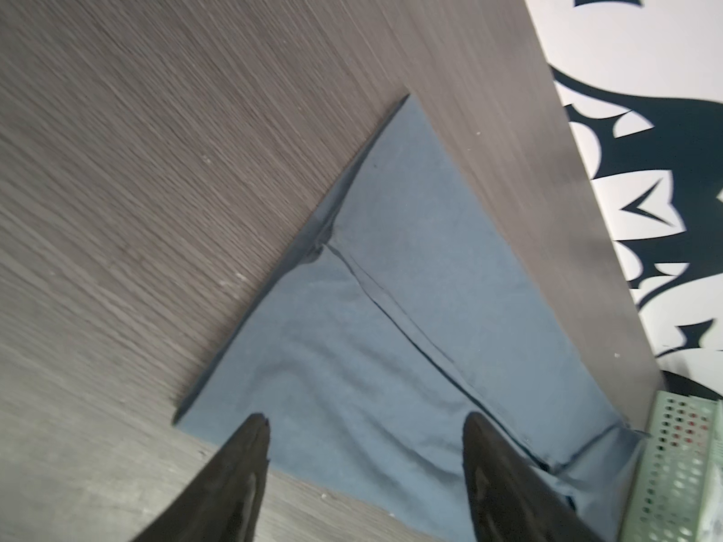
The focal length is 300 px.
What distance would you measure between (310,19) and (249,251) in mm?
146

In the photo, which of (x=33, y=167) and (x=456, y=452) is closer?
(x=33, y=167)

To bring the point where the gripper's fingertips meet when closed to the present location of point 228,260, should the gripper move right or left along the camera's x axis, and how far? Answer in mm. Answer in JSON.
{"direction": "left", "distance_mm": 75}

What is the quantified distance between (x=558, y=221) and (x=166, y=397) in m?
0.425

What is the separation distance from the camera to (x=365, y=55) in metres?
0.214

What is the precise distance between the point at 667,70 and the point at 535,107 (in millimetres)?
149

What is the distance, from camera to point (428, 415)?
261mm

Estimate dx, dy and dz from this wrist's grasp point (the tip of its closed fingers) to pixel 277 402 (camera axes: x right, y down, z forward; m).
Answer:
(-0.052, 0.029, 0.096)

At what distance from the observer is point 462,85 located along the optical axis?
10.60 inches

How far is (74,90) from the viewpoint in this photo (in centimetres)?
13.5

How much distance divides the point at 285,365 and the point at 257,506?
0.342ft

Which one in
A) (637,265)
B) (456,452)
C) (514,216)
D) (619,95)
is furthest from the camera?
(637,265)

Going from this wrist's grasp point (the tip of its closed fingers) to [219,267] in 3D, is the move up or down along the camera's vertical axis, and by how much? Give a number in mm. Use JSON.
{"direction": "up", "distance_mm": 50}

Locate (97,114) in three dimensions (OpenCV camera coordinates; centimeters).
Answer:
(-12.4, -6.9, 14.0)

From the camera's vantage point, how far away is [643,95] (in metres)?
0.352

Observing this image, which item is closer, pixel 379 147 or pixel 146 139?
pixel 146 139

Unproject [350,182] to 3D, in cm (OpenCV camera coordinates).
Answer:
(-0.7, -5.9, 21.4)

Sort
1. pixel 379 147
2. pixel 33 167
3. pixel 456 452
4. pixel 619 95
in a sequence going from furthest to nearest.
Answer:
pixel 619 95
pixel 456 452
pixel 379 147
pixel 33 167

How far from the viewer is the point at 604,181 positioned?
44.7 centimetres

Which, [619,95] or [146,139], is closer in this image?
[146,139]

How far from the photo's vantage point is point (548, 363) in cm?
36.8

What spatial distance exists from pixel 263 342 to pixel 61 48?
0.161m

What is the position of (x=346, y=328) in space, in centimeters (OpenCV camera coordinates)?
(-1.0, 3.7, 21.5)

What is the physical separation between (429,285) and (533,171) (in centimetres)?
19.7

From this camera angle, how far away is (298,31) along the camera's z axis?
0.614 ft

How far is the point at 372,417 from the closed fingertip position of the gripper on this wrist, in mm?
146

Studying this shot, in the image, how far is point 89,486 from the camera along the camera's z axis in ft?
0.479
